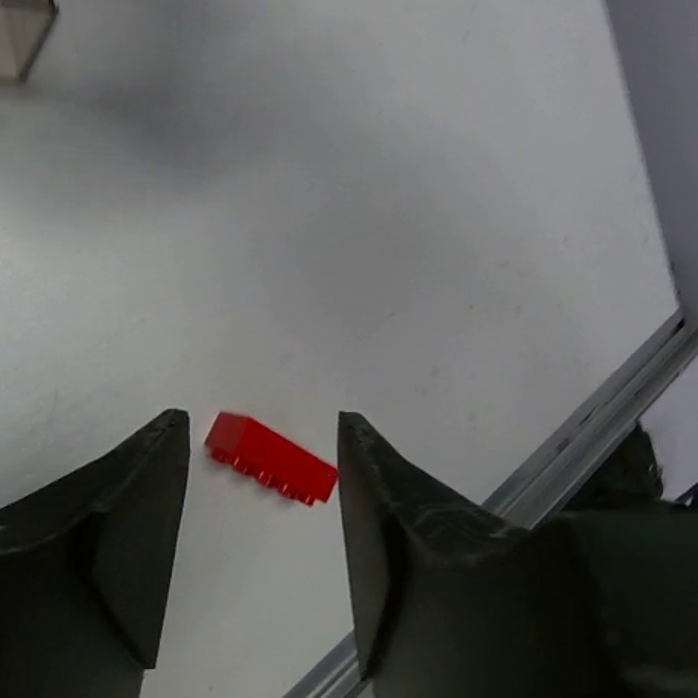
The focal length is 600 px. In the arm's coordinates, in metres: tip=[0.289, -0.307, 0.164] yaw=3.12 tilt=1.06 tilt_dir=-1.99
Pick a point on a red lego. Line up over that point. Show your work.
Red lego: at (241, 443)
Spot straight below the gripper: (85, 408)
Offset right in the picture ≈ 0.064 m
Offset up in the picture ≈ -0.017 m
Picture right, in the arm's axes = (cos(yaw), sin(yaw)) = (cos(3.12), sin(3.12)) = (-1.000, 0.022)
Picture up, in the arm's axes = (-sin(yaw), cos(yaw)) = (-0.022, -1.000)
Move = offset right × picture right + offset up × picture up = 0.064 × (-1.000, 0.022) + (-0.017) × (-0.022, -1.000) = (-0.064, 0.018) m
Target = tip + move = (0.289, -0.307) + (-0.064, 0.018) = (0.225, -0.289) m
Length of the move = √((-0.064)² + 0.018²) = 0.066 m
Already lined up (within 0.02 m)? 0.066 ≥ 0.02, so no
